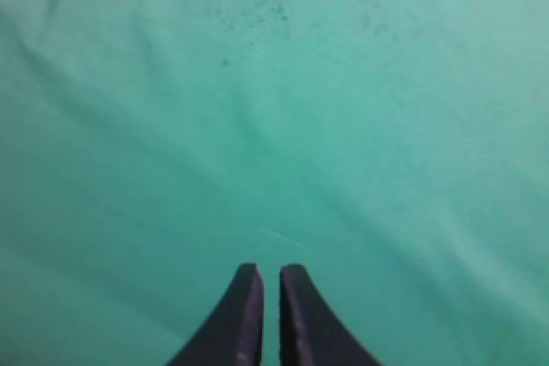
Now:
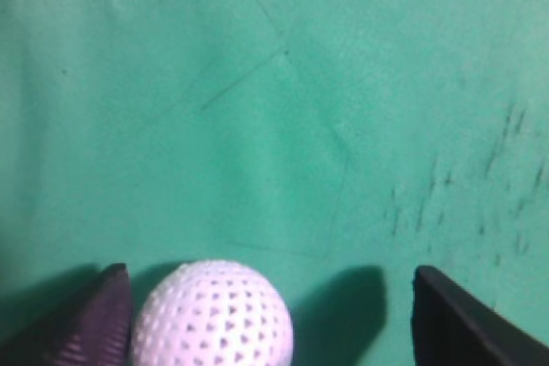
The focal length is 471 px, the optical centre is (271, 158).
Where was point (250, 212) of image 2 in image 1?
[145, 10]
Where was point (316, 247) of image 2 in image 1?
[174, 24]
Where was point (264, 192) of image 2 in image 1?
[152, 1]
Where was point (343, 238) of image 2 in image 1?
[187, 20]
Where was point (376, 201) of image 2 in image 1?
[201, 5]
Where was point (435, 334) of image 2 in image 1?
on the gripper
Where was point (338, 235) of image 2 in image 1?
[184, 19]
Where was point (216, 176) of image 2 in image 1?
out of view
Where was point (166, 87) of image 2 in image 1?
out of view
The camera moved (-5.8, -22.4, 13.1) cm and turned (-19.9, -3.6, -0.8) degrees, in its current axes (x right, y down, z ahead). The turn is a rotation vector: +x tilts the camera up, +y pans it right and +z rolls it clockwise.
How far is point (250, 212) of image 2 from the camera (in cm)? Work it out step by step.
Same point in image 1: (145, 10)
Lens distortion: small
Without the rotation = (145, 10) rotated by (19.9, 3.6, 0.8) degrees = (159, -199)
Shift in y = -199 - 212 = -411 px
Pixels from centre = -199 - 158 = -357 px
Depth = (focal length * move down - pixels from centre * move ahead) / shift = (471 * (-22.4) - (-357) * 13.1) / (-411) = (-10550.4 - (-4676.7)) / (-411) = -5873.7 / (-411) = 14.3 cm
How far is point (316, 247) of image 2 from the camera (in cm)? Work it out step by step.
Same point in image 1: (174, 24)
Lens distortion: small
Without the rotation = (174, 24) rotated by (19.9, 3.6, 0.8) degrees = (193, -180)
Shift in y = -180 - 247 = -427 px
Pixels from centre = -180 - 158 = -338 px
Depth = (focal length * move down - pixels from centre * move ahead) / shift = (471 * (-22.4) - (-338) * 13.1) / (-427) = (-10550.4 - (-4427.8)) / (-427) = -6122.6 / (-427) = 14.3 cm
